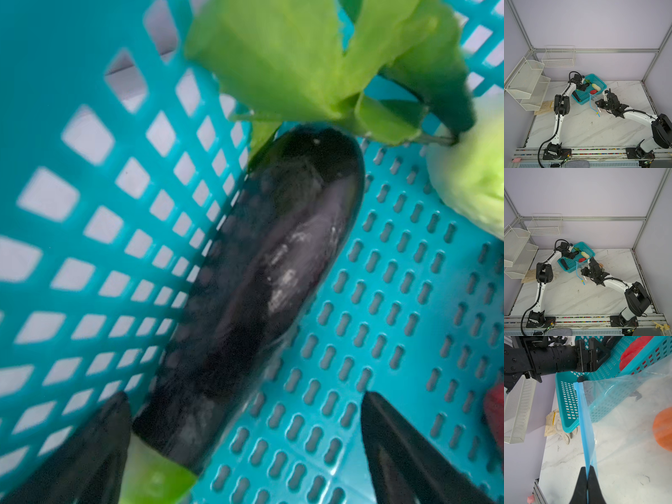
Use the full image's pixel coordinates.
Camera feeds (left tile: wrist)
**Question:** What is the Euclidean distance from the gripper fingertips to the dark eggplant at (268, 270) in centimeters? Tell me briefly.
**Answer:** The gap from the gripper tips to the dark eggplant at (268, 270) is around 4.5 cm.

